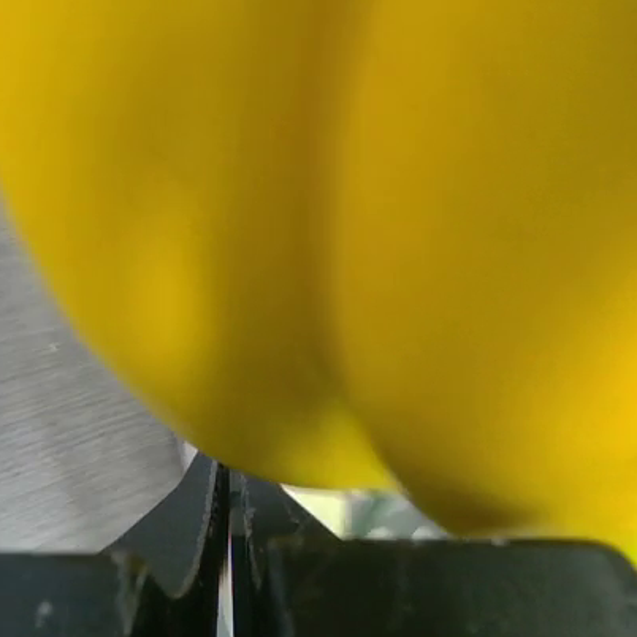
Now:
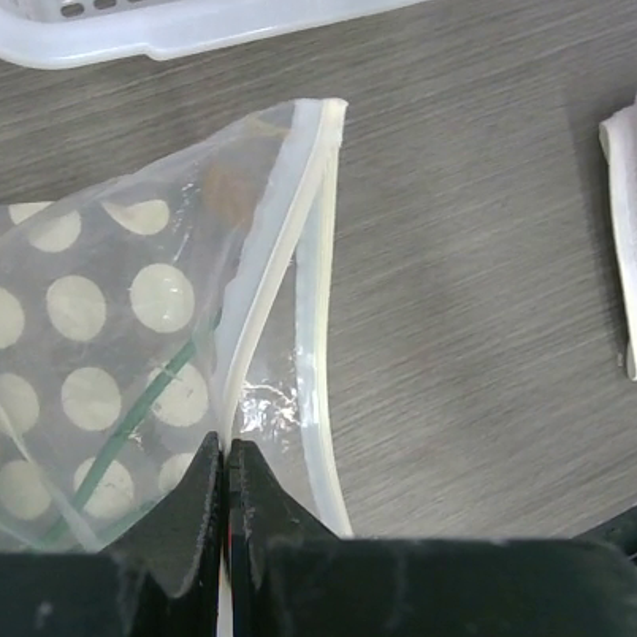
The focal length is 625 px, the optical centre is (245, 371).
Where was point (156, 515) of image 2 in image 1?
on the gripper
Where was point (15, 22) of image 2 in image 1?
out of view
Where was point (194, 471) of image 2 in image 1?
on the gripper
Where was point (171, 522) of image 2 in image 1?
on the gripper
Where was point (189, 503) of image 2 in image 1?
on the gripper
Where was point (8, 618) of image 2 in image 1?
on the gripper
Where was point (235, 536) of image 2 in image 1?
on the gripper
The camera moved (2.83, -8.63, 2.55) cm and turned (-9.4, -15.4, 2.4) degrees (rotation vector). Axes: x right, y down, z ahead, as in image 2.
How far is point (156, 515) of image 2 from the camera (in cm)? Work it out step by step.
Same point in image 1: it moves with the camera, so can't triangulate
Depth by eye ≈ 9.5 cm
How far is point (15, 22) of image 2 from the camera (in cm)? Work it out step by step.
Same point in image 1: out of view, so can't triangulate
Depth by eye ≈ 19.5 cm
